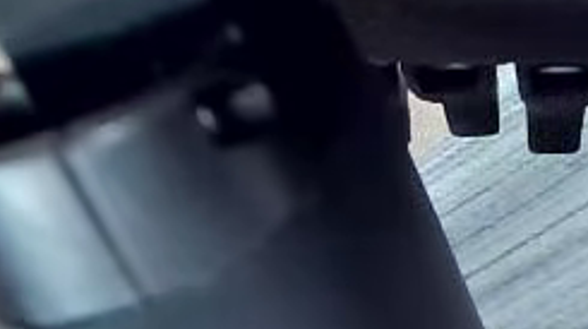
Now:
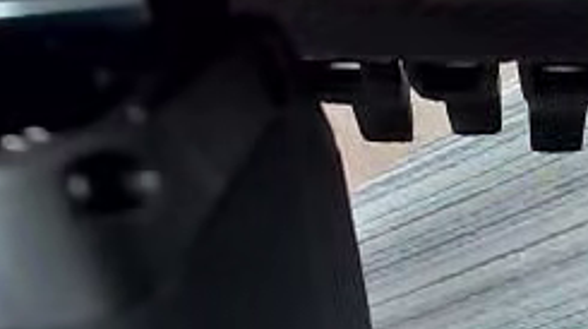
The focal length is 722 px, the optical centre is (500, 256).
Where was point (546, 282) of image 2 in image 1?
[573, 260]
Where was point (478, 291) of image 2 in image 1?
[509, 280]
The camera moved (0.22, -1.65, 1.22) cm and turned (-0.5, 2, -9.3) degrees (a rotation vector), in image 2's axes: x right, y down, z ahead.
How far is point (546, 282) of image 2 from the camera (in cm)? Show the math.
Same point in image 1: (573, 260)
Lens distortion: small
With the camera's turn undone = (573, 260) rotated by (0.5, -2, 9.3) degrees = (547, 263)
Shift in y = 263 - 282 = -19 px
Pixels from centre = 263 - 256 = 7 px
Depth = (focal length * move down - pixels from centre * move ahead) / shift = (722 * (-1.65) - 7 * 1.22) / (-19) = (-1191.3 - 8.54) / (-19) = -1199.84 / (-19) = 63.1 cm
